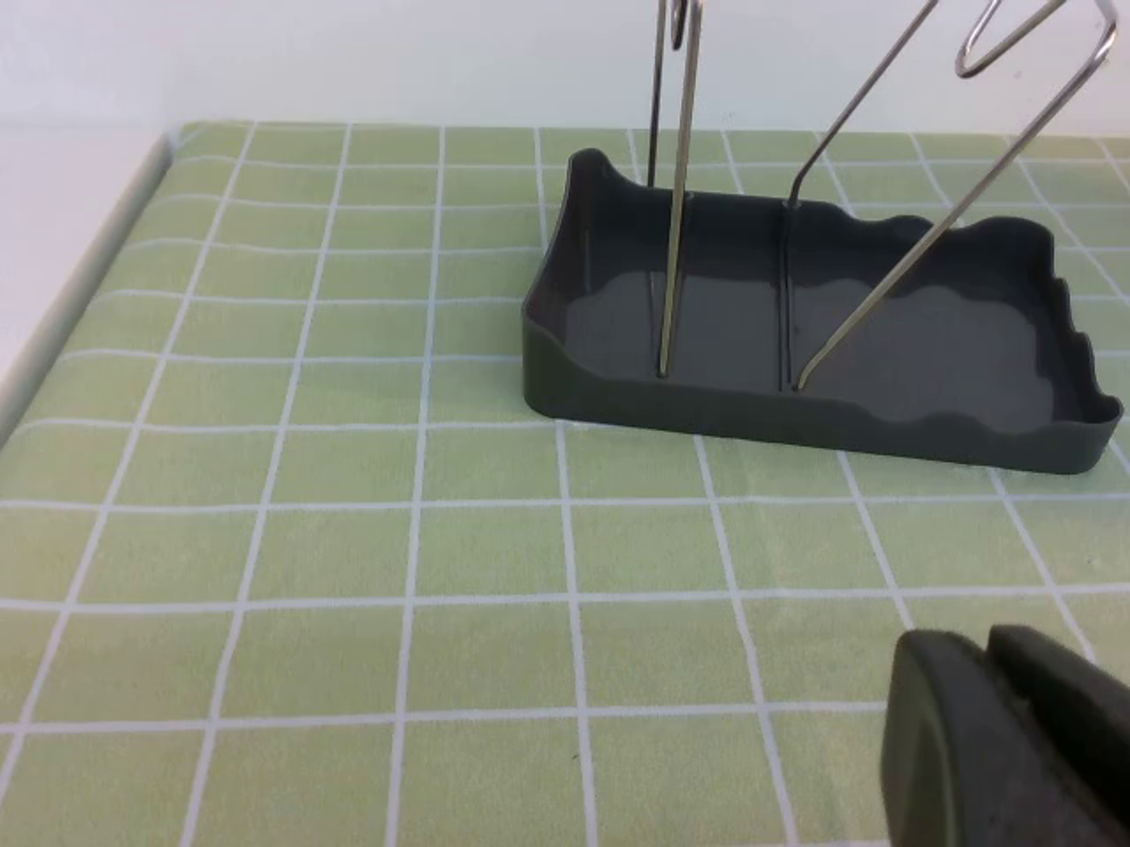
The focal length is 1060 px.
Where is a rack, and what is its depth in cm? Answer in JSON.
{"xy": [830, 382], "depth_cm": 41.3}
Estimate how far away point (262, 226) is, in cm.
50.2
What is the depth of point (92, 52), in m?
0.56
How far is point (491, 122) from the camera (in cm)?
58.8
